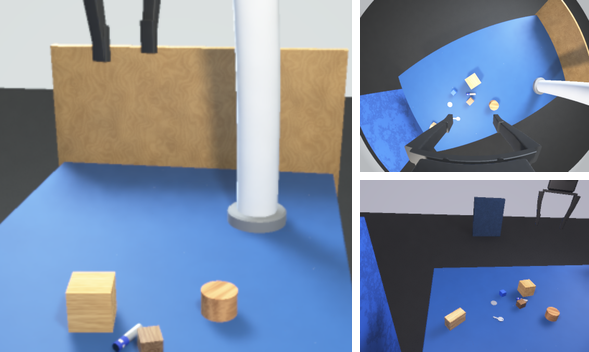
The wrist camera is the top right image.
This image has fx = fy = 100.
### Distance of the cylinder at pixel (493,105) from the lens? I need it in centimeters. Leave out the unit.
42.5

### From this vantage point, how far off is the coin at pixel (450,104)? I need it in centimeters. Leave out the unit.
45.7

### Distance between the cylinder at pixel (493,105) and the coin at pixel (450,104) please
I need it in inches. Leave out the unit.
8.2

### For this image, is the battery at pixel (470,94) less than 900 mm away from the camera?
Yes.

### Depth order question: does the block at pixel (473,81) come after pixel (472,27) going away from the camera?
No.

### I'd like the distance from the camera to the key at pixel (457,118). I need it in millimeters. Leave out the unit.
460

